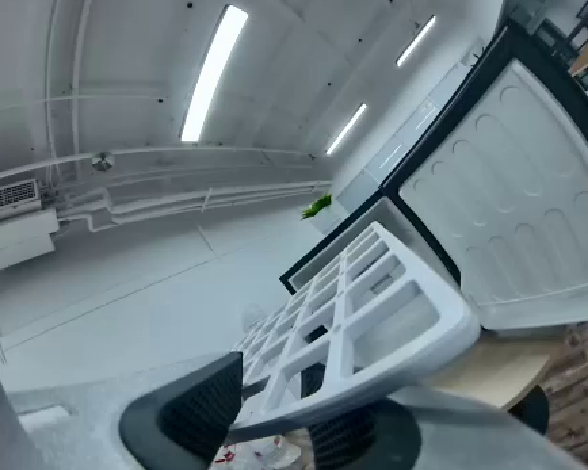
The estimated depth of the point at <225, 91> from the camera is 246 centimeters.
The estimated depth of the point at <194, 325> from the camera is 191 centimeters.
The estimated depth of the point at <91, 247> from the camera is 176 centimeters.
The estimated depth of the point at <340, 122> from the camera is 473 centimeters.
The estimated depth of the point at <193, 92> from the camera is 139 centimeters.
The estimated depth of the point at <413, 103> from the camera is 390 centimeters.
